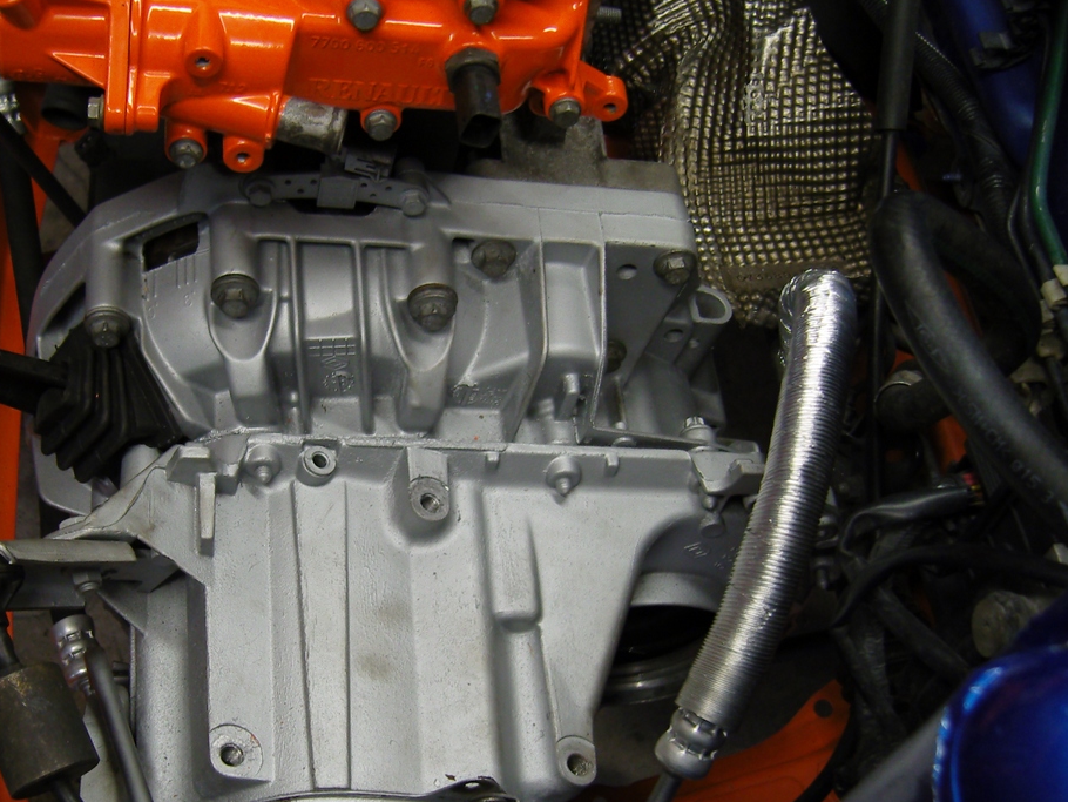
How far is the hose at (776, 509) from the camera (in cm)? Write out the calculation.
Edges: (837, 274), (698, 777)
True size ≈ 22.9 cm
Size in the image = √((837 - 698)² + (777 - 274)²) = 522 px
Focal length ≈ 1470 px
Distance from the camera = focal length × true size / size in the image = 1470 × 22.9 / 522 = 64.5 cm
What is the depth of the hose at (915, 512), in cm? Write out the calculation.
Edges: (839, 545), (982, 497)
True size ≈ 8.7 cm
Size in the image = √((982 - 839)² + (545 - 497)²) = 151 px
Distance from the camera = focal length × true size / size in the image = 1470 × 8.7 / 151 = 84.7 cm
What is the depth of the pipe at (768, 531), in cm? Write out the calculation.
Edges: (835, 271), (694, 779)
True size ≈ 23.1 cm
Size in the image = √((835 - 694)² + (779 - 271)²) = 527 px
Distance from the camera = focal length × true size / size in the image = 1470 × 23.1 / 527 = 64.4 cm
